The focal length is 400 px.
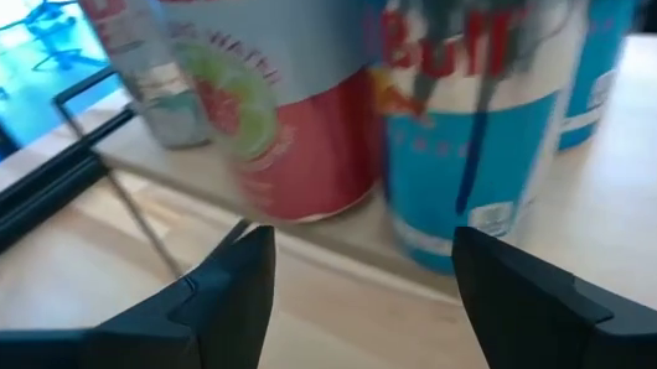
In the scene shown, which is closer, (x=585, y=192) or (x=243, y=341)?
(x=243, y=341)

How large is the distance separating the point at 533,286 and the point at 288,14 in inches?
3.39

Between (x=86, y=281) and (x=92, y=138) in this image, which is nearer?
(x=86, y=281)

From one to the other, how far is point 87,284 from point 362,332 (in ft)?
0.842

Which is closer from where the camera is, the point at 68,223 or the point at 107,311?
the point at 107,311

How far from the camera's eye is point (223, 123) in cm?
12.9

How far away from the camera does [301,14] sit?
10.8 cm

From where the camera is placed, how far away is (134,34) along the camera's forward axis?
0.175 metres

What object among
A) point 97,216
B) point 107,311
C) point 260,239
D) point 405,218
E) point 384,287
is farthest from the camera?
point 97,216

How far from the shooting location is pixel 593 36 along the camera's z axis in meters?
0.130

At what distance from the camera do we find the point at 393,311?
29.1 centimetres

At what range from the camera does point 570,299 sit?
6.6 centimetres

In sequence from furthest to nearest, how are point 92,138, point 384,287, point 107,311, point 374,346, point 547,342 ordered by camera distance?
point 92,138
point 107,311
point 384,287
point 374,346
point 547,342

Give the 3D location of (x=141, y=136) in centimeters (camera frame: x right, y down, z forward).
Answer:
(-11.2, -2.9, 24.4)

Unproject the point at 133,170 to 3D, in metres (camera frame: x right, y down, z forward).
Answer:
(-0.110, -0.008, 0.229)

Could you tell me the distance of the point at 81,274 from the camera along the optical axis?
0.378 m

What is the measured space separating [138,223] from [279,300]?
7.62 inches

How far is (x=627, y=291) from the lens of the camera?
120 millimetres

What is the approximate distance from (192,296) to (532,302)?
0.060 m

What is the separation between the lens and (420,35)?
0.087 metres

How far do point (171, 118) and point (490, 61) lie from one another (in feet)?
0.537

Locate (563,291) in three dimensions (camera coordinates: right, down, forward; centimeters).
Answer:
(4.0, 1.8, 6.8)
